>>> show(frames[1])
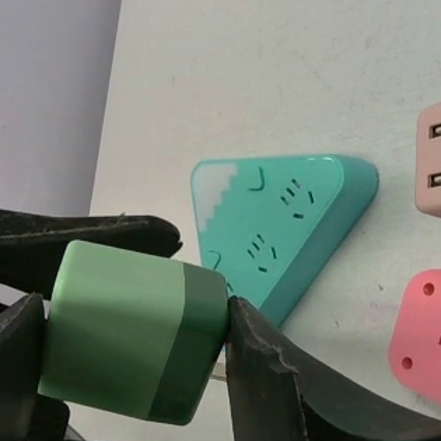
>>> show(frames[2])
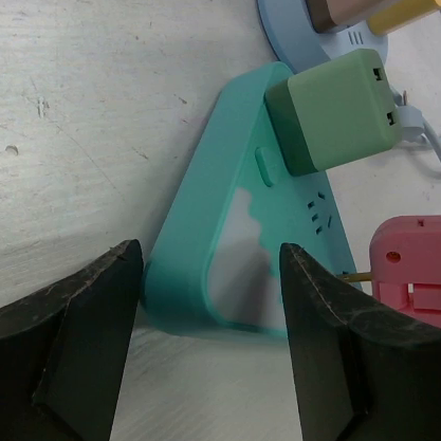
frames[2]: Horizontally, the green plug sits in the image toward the right.
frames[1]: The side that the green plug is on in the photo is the left.
